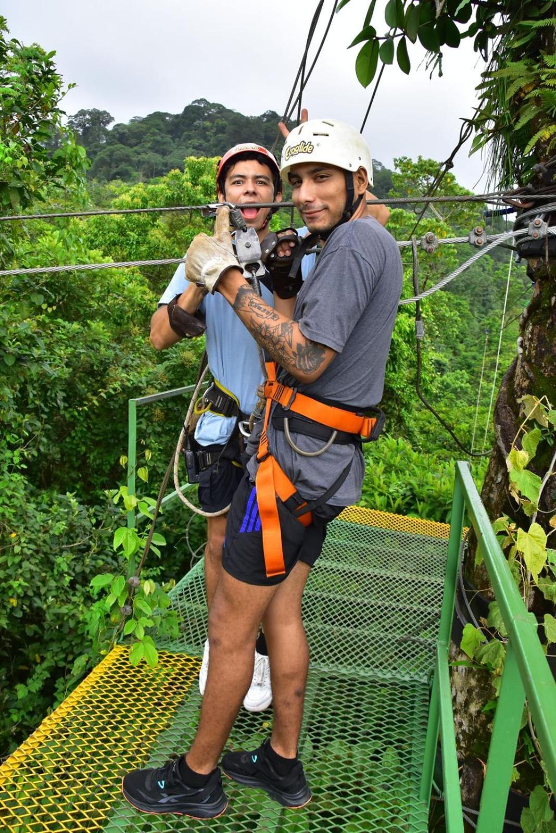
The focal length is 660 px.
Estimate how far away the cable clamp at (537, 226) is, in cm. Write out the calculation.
Opposite edges: (537, 216), (537, 239)
Physical size ≈ 7.3 cm
Size in the image = 239 - 216 = 23 px
Distance = focal length × physical size / size in the image = 660 × 7.3 / 23 = 209.5 cm
